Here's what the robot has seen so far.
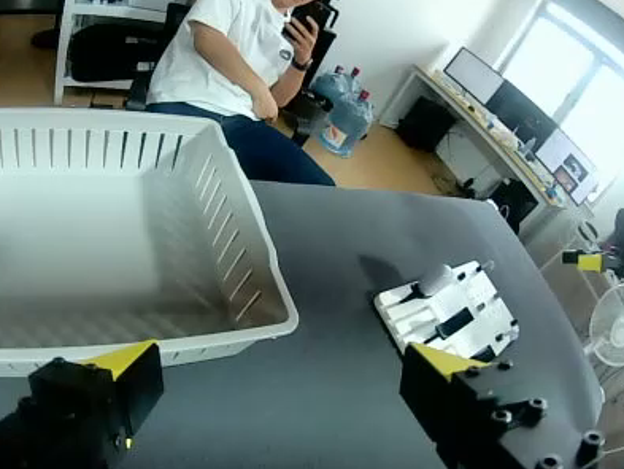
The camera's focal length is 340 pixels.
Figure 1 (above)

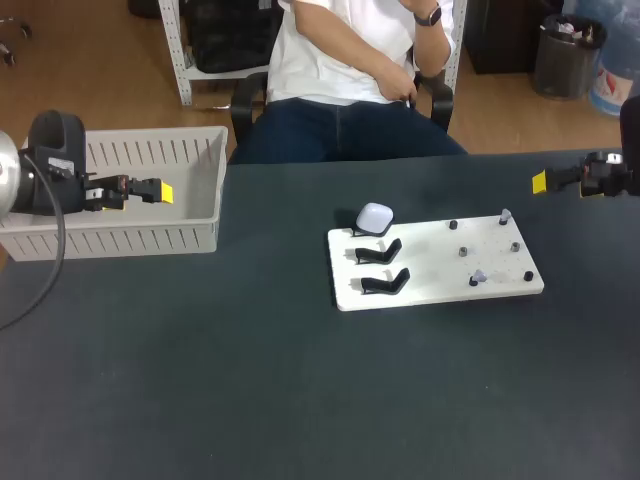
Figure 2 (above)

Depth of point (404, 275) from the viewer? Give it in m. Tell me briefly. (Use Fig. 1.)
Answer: Maybe 0.448 m.
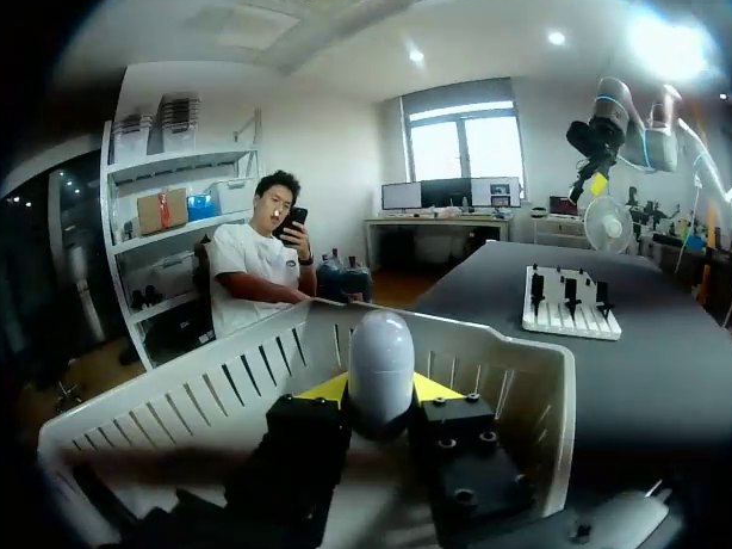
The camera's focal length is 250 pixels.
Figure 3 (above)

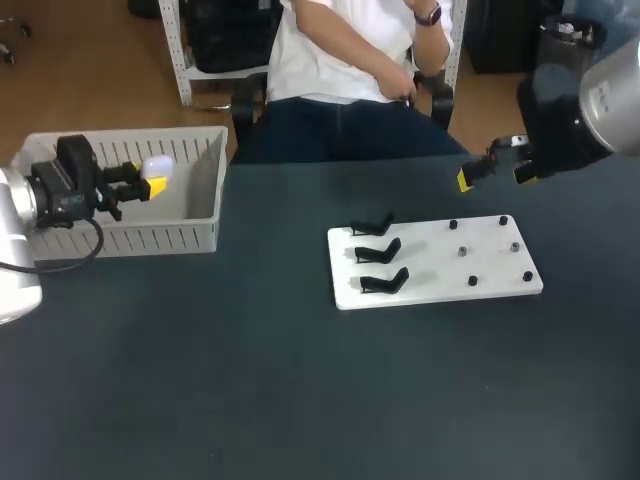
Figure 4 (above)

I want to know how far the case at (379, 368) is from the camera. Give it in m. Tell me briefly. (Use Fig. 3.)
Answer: Approximately 0.090 m.
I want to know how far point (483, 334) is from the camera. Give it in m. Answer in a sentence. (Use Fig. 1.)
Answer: Its depth is about 0.440 m.
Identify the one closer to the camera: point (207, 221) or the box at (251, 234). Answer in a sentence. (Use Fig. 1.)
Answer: The box at (251, 234) is closer to the camera.
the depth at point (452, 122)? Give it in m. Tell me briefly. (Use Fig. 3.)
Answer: Roughly 2.740 m from the viewpoint.
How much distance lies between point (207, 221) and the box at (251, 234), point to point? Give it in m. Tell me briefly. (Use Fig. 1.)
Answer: approx 0.086 m
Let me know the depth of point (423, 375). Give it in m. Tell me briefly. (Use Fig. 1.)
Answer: Maybe 0.093 m.
